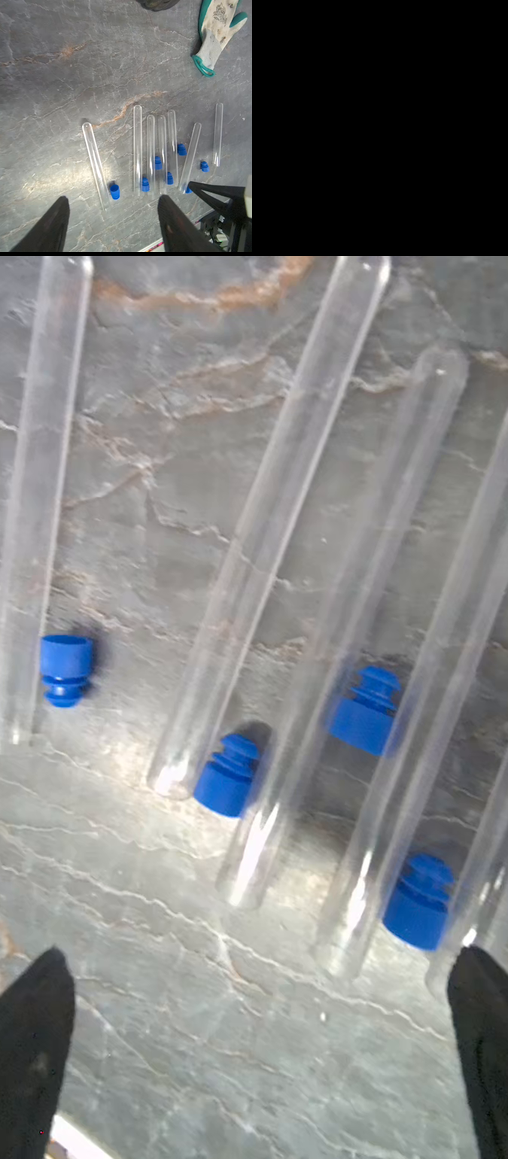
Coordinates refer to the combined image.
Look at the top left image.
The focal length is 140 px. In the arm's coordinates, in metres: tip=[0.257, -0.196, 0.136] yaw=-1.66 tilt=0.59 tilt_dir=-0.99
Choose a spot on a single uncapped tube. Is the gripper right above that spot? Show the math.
Single uncapped tube: pixel (96, 165)
Where the gripper would land: (71, 153)
Offset right in the picture ≈ 0.034 m
Offset up in the picture ≈ -0.020 m
Picture right, in the arm's axes = (cos(yaw), sin(yaw)) = (cos(-1.66), sin(-1.66)) = (-0.089, -0.996)
Picture up, in the arm's axes = (-sin(yaw), cos(yaw)) = (0.996, -0.089)
Move = offset right · picture right + offset up · picture up = 0.034 · (-0.089, -0.996) + (-0.020) · (0.996, -0.089) = (-0.023, -0.032) m
Goal = tip + move = (0.257, -0.196) + (-0.023, -0.032) = (0.234, -0.228) m
Length of the move = √((-0.023)² + (-0.032)²) = 0.039 m
Lined up (within 0.02 m)? 0.039 ≥ 0.02, so no
